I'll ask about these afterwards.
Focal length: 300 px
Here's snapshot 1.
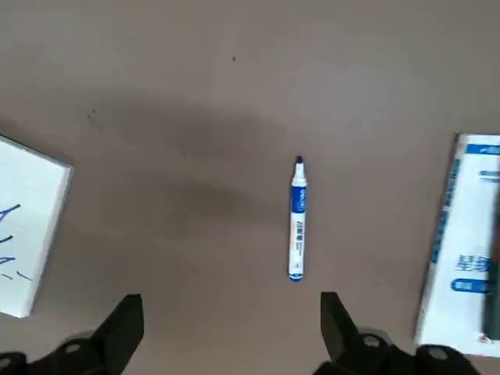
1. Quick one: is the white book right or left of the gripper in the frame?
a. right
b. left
b.
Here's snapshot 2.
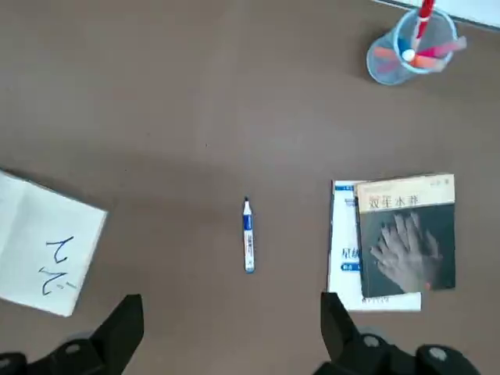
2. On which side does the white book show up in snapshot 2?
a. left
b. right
b.
